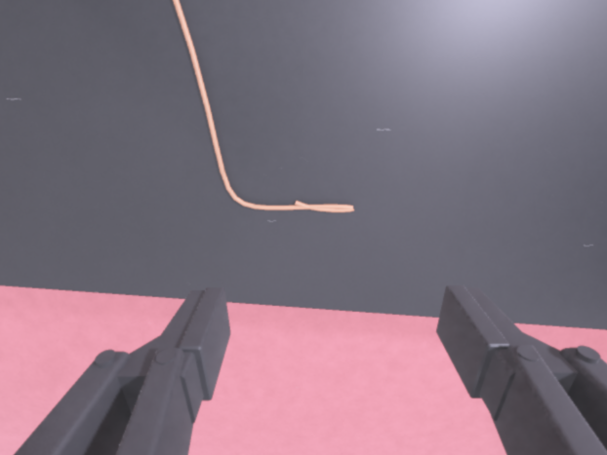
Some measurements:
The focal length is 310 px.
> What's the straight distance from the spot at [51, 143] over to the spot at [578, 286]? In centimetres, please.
About 68.0 centimetres.
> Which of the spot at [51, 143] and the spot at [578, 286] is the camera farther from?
The spot at [578, 286].
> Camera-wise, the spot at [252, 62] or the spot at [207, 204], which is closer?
The spot at [252, 62].
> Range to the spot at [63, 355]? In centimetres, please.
About 131.6 centimetres.
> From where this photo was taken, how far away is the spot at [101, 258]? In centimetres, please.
About 41.7 centimetres.
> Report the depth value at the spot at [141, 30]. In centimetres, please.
About 31.1 centimetres.
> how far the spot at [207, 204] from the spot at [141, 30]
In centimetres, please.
About 18.5 centimetres.
